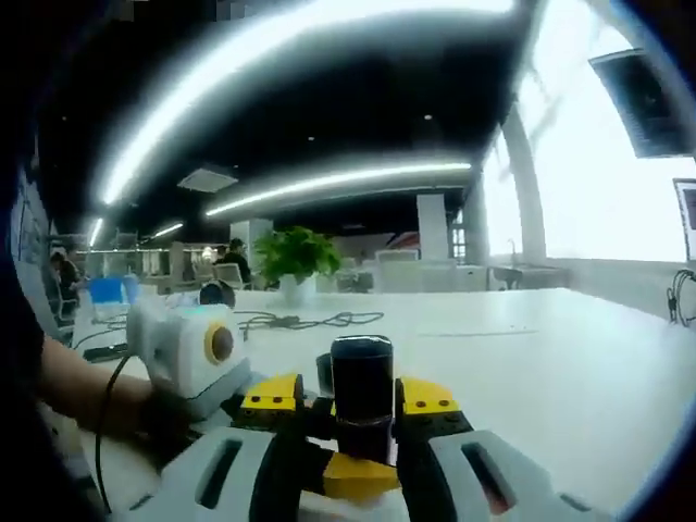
Find which of the spot at <288, 81> and the spot at <260, 313> lies farther from the camera.
A. the spot at <260, 313>
B. the spot at <288, 81>
B.
Which is nearer in depth, the spot at <301, 174> or the potted plant located at <294, 257>?
A. the potted plant located at <294, 257>
B. the spot at <301, 174>
A.
does the camera sit more than 1.2 meters from the spot at <501, 259>
A. Yes
B. No
A.
Depth estimate for the spot at <309, 76>, please.
A. 1.66 meters
B. 0.91 meters
A.
What's the range from the camera to the spot at <430, 286>?
A. 1.43 meters
B. 3.09 meters
C. 0.67 meters
D. 6.67 meters
A.
